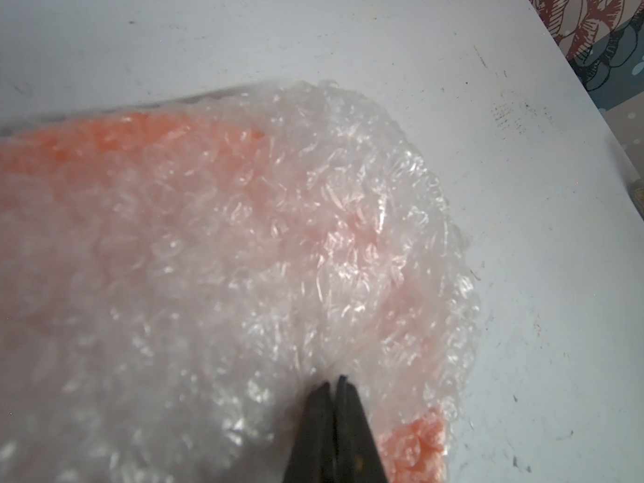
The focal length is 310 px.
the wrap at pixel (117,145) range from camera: 92 mm
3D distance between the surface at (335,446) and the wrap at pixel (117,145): 98 mm
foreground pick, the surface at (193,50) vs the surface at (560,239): The surface at (193,50)
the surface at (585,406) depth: 184 mm
